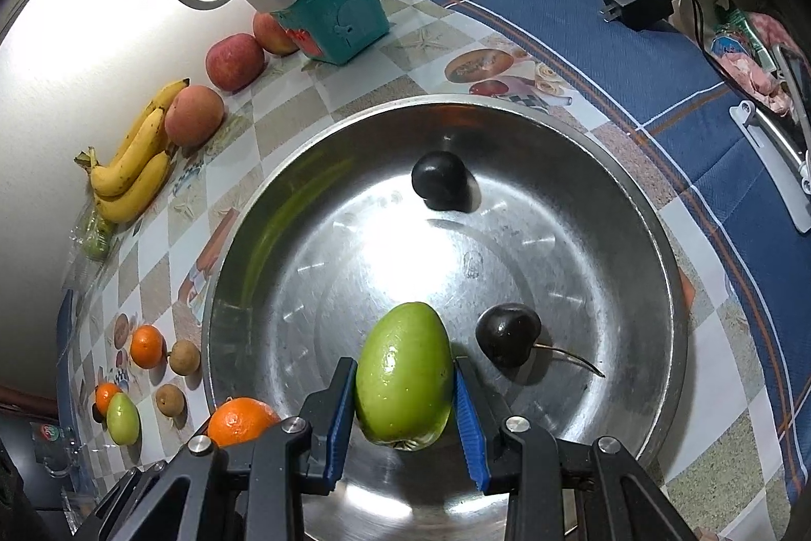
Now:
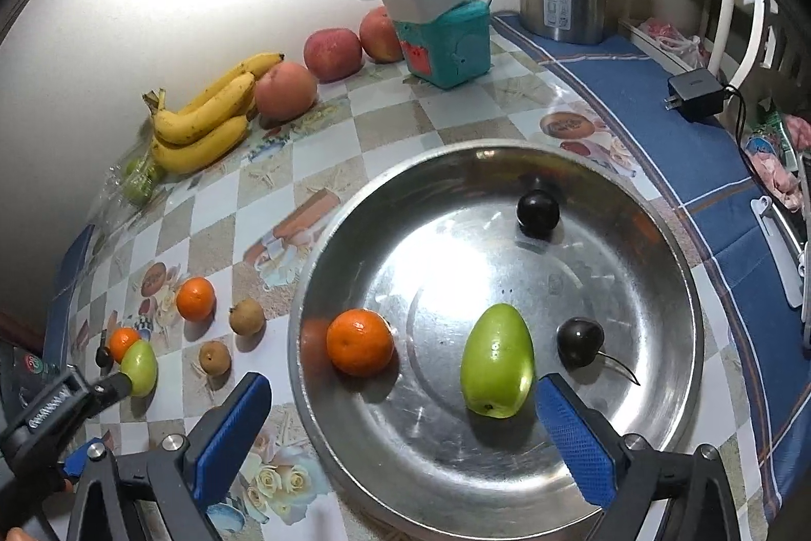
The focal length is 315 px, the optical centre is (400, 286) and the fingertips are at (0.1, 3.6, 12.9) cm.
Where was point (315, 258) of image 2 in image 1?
[212, 292]
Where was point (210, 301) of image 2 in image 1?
[159, 346]
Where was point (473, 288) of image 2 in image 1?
[381, 286]
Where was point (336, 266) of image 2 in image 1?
[235, 294]
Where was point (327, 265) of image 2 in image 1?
[225, 296]
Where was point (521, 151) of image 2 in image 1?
[407, 111]
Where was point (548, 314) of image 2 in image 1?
[467, 304]
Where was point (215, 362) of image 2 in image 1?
[169, 405]
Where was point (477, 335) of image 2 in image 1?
[369, 349]
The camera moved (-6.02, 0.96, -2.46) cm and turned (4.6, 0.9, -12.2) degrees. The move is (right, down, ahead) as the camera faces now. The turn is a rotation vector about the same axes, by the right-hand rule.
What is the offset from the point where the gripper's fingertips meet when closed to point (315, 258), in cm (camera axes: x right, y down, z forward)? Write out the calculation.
In image 1: (212, 292)
Lens distortion: too large to triangulate
Depth by eye ≈ 18.2 cm
Right of the camera ≈ -5.1 cm
Down from the camera ≈ -1.6 cm
Offset = (right, down, depth) − fingertips = (-5.1, -1.6, 18.2) − (0.1, 3.6, 12.9) = (-5.2, -5.2, 5.3) cm
Between the fingers? no
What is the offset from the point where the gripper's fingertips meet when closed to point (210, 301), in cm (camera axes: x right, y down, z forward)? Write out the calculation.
In image 1: (159, 346)
Lens distortion: too large to triangulate
Depth by eye ≈ 21.7 cm
Right of the camera ≈ -15.1 cm
Down from the camera ≈ 1.2 cm
Offset = (right, down, depth) − fingertips = (-15.1, 1.2, 21.7) − (0.1, 3.6, 12.9) = (-15.2, -2.4, 8.8) cm
Between the fingers? no
